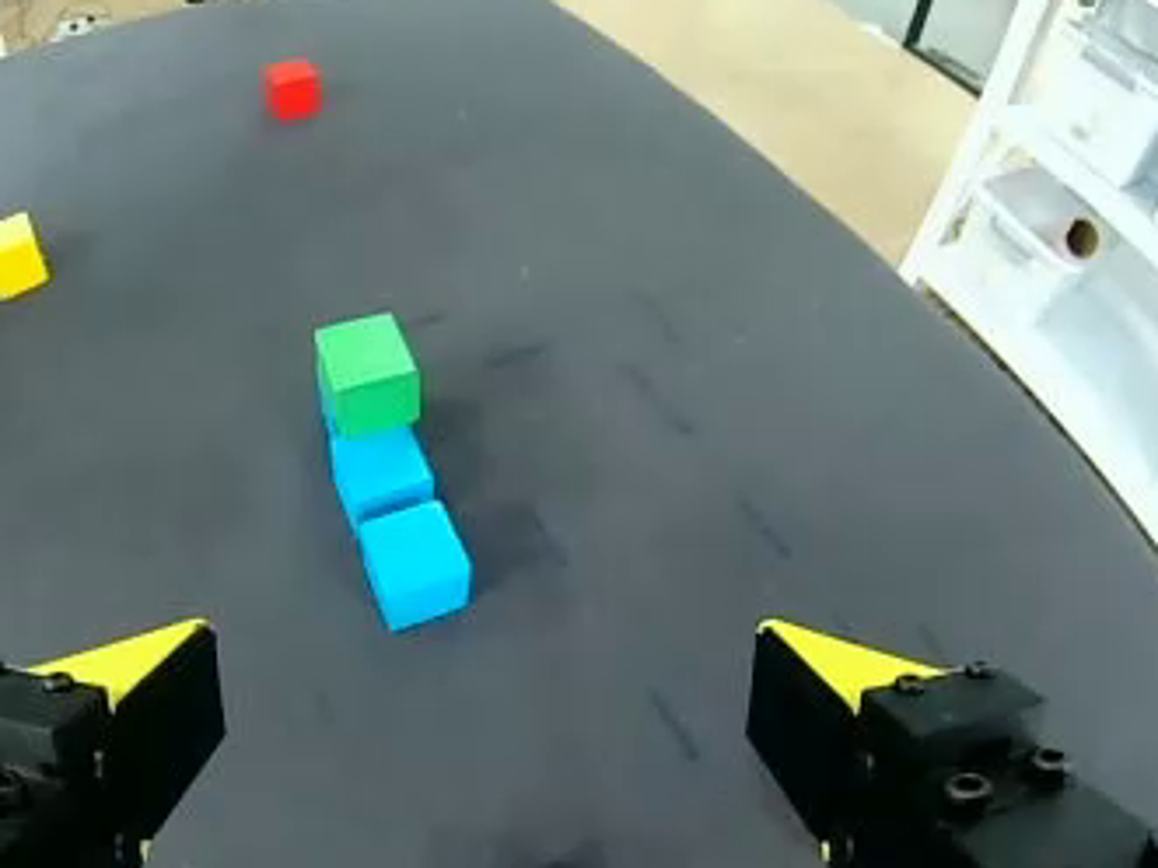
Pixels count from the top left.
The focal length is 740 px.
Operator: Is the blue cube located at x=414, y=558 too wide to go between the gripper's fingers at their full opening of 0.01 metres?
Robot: Yes.
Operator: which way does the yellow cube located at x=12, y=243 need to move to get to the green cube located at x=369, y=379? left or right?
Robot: Right.
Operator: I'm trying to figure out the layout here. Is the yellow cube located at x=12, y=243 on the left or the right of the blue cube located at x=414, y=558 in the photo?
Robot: Left.
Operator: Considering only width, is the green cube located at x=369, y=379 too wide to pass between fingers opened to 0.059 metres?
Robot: No.
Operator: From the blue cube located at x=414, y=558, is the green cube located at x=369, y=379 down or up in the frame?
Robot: Up.
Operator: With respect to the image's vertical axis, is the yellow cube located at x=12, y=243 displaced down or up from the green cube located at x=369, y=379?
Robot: Up.
